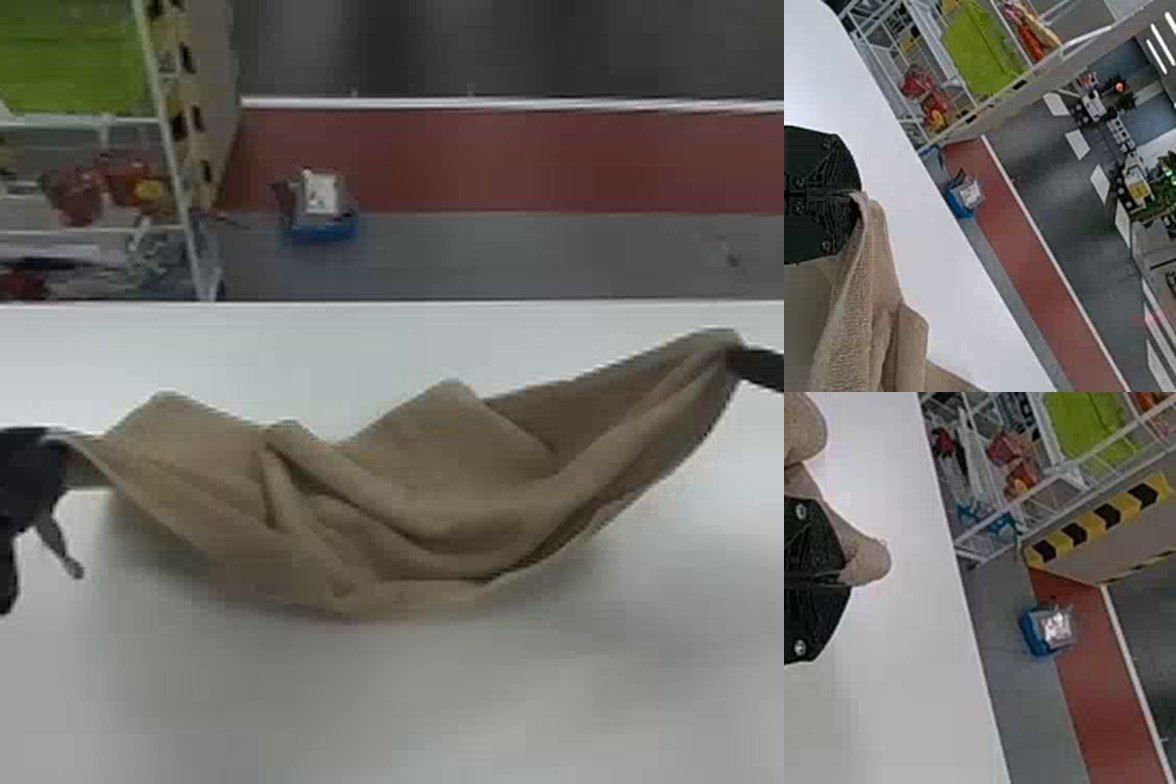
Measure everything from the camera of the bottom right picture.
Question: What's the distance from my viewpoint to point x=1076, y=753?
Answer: 2.03 m

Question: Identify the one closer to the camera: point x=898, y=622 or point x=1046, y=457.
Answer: point x=898, y=622

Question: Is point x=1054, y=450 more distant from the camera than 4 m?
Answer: no

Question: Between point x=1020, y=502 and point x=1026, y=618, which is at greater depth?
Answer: point x=1026, y=618

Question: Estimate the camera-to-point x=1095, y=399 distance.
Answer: 1.49 m

